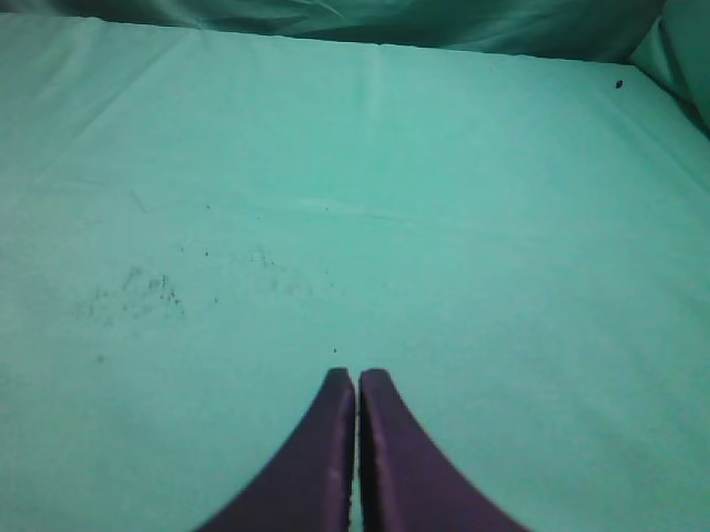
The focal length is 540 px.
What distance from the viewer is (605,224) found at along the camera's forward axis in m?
0.396

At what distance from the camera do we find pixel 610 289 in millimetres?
341

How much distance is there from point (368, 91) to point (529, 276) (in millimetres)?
297

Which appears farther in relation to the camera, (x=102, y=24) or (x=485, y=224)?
(x=102, y=24)

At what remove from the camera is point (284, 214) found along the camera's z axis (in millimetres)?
393

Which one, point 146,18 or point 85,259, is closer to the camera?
point 85,259

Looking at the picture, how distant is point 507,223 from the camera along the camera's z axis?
39.3cm

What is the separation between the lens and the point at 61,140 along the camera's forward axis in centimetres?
46.3

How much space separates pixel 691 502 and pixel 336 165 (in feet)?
1.052

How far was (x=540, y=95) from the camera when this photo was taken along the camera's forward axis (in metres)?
0.570

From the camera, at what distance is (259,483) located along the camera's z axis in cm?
7.3

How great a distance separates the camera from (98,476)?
9.37 inches

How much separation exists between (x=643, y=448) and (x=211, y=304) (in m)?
0.237

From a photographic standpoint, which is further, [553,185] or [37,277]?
[553,185]

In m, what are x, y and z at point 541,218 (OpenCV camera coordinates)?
(0.135, -0.020, 0.399)

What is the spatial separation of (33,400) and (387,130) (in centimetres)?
34.9

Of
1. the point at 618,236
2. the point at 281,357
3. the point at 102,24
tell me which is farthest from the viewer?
the point at 102,24

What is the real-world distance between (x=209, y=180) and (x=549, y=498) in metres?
0.316

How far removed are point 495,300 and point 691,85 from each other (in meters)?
0.375

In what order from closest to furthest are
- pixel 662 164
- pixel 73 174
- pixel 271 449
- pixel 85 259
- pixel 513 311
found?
1. pixel 271 449
2. pixel 513 311
3. pixel 85 259
4. pixel 73 174
5. pixel 662 164

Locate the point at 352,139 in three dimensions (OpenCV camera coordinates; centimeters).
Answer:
(-0.5, -9.6, 48.5)

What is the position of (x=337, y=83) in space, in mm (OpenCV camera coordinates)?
(-21, -172, 577)

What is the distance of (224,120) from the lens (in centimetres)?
50.3
